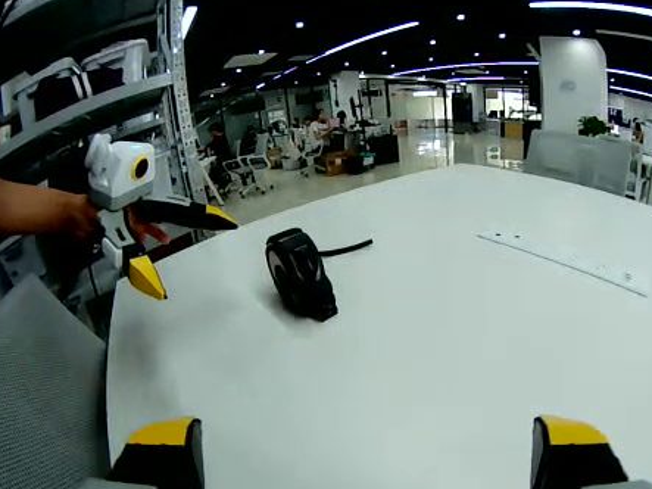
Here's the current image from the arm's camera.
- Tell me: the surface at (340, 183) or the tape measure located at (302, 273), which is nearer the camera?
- the tape measure located at (302, 273)
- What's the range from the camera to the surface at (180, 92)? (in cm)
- 91.0 cm
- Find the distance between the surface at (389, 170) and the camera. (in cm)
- 456.4 cm
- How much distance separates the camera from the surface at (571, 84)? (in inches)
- 140.5 in
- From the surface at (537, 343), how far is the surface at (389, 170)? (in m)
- 4.560 m
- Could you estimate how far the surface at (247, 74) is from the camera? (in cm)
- 564.2 cm
